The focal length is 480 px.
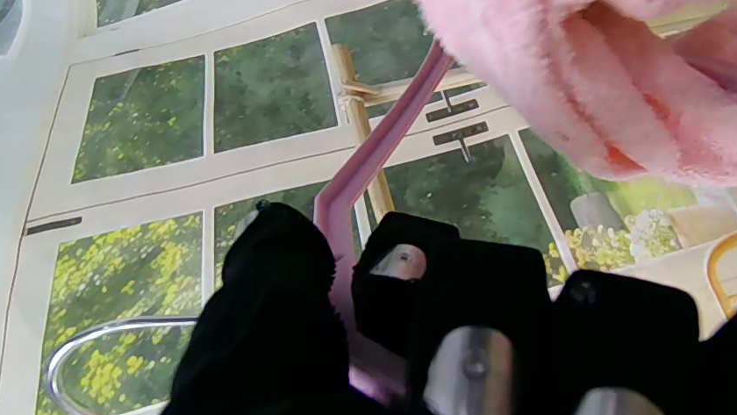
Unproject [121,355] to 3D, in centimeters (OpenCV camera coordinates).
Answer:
(-25.7, 15.6, 54.1)

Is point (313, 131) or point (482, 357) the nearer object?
point (482, 357)

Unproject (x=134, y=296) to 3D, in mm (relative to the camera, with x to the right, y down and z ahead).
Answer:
(-257, 99, 571)

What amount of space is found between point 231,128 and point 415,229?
1.977ft

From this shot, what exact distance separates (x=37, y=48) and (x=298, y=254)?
864 millimetres

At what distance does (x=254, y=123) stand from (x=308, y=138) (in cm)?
8.3

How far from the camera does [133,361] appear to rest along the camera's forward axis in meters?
0.538

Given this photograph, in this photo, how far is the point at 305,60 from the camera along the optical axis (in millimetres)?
725

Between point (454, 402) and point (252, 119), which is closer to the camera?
point (454, 402)

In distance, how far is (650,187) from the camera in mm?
556

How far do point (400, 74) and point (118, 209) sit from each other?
40.6 centimetres

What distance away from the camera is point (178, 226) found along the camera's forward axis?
61.2 cm

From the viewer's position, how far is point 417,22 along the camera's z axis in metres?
0.721

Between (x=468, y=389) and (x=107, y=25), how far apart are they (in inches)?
35.03

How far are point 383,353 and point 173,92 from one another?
701mm

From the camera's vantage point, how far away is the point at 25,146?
0.699 meters

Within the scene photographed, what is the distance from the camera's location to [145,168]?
0.663m

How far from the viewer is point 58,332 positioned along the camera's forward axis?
1.836ft

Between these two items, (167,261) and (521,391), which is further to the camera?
(167,261)

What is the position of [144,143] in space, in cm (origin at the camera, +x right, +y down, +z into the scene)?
(-29.6, -8.6, 68.5)

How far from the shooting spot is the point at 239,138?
0.674m
